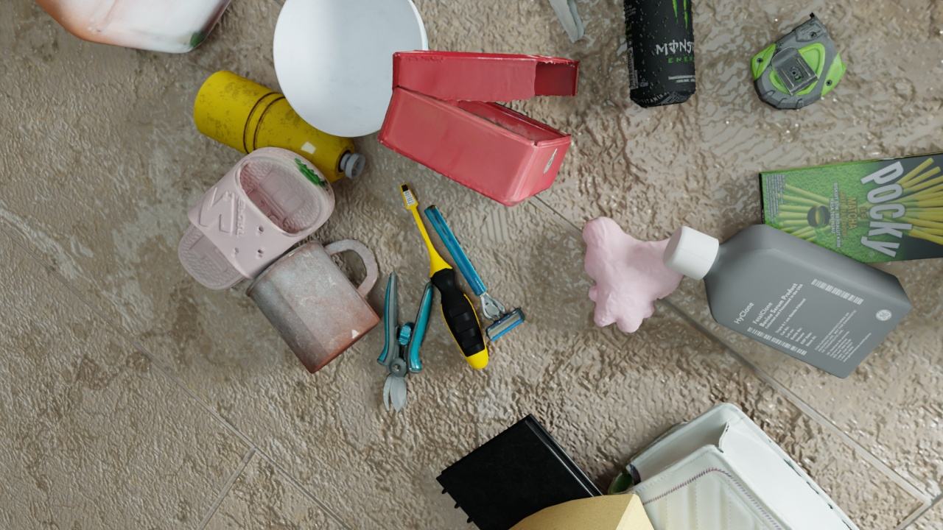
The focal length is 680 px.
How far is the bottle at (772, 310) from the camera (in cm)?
54.2
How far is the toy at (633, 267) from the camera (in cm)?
59.5
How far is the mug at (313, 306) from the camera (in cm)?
67.9
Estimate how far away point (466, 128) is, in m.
0.499
